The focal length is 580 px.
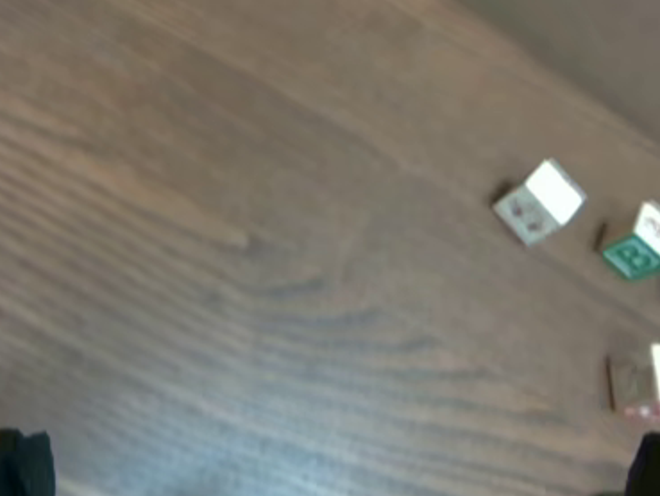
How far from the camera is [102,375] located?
22.0 cm

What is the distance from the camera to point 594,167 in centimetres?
40.1

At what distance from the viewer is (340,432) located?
0.25m

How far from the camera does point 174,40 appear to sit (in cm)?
30.3

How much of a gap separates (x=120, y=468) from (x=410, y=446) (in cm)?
12.3

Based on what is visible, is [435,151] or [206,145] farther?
[435,151]

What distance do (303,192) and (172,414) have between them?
126 mm

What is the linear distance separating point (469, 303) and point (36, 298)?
205 millimetres

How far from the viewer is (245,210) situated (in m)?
0.28

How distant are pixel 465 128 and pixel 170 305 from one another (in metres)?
0.22

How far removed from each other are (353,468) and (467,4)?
338 mm

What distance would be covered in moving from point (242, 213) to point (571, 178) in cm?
23.1

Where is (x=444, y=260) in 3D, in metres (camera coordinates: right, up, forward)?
(0.061, -0.007, 0.312)

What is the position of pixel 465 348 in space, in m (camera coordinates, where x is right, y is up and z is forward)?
(0.068, -0.050, 0.293)

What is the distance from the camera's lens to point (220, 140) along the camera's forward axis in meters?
0.29

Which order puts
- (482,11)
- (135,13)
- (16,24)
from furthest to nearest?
(482,11) → (135,13) → (16,24)

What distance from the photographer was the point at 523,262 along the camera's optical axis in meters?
0.33

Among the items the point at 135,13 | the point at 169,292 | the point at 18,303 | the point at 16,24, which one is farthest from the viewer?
the point at 135,13

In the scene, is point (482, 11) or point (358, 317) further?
point (482, 11)

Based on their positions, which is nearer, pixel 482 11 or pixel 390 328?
pixel 390 328

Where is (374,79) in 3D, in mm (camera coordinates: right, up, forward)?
(27, 101, 351)

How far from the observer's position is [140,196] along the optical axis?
0.26 metres

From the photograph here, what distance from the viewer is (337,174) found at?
0.31 meters
